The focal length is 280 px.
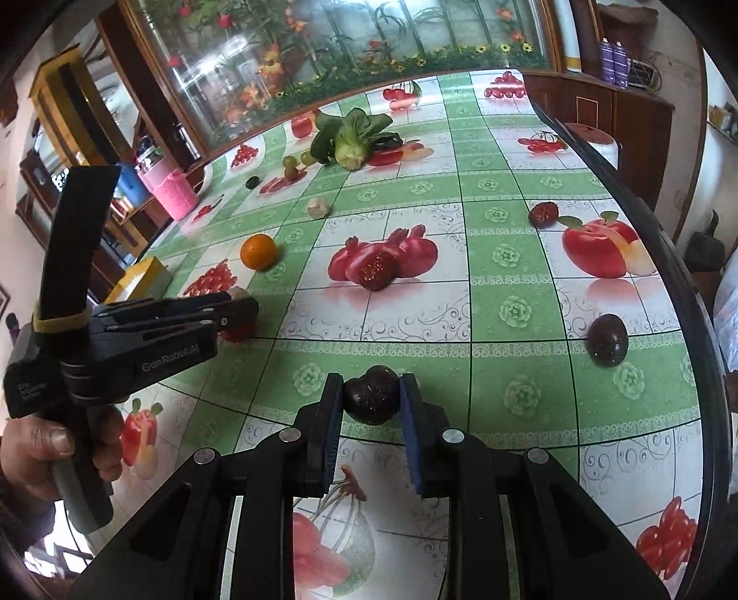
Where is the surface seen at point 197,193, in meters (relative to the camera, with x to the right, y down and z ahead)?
(-0.444, -0.302, 0.606)

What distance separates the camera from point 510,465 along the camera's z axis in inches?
2.60

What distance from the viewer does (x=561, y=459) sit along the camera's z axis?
0.096 meters

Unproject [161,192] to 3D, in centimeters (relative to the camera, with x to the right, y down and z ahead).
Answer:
(-44.1, -24.9, 45.3)

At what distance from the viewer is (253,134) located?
3.663ft

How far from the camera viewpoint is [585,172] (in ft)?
0.675

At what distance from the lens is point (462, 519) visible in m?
0.046

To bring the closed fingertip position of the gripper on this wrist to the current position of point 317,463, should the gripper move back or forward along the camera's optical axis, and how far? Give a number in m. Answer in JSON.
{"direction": "back", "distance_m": 0.059}

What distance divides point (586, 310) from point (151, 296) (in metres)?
0.452

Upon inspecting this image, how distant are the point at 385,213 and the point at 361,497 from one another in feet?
0.750

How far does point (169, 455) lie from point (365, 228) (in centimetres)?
25.9

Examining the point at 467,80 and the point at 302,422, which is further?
the point at 467,80

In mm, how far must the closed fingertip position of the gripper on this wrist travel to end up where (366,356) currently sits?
40

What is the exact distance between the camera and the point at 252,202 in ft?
1.277

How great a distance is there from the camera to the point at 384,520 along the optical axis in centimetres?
10.7

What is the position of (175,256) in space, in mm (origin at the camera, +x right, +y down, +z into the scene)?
(-316, -85, 386)

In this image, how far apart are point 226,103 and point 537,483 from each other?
166.1 centimetres

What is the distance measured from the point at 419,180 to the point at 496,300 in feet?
0.571

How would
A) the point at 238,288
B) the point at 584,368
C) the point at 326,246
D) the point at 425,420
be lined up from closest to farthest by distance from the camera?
the point at 425,420, the point at 584,368, the point at 238,288, the point at 326,246

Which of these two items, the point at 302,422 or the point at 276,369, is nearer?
the point at 302,422

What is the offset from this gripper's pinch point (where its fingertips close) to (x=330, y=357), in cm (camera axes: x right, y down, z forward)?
(-2.4, -0.5, 4.7)

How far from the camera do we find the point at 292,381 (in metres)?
0.173

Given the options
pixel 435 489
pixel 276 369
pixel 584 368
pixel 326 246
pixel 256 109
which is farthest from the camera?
pixel 256 109

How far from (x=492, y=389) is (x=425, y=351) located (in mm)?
44

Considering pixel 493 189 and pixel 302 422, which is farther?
pixel 493 189

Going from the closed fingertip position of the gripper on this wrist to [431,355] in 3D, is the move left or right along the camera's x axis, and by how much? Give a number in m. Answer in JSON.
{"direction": "right", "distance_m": 0.036}

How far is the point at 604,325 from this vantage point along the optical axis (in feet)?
0.355
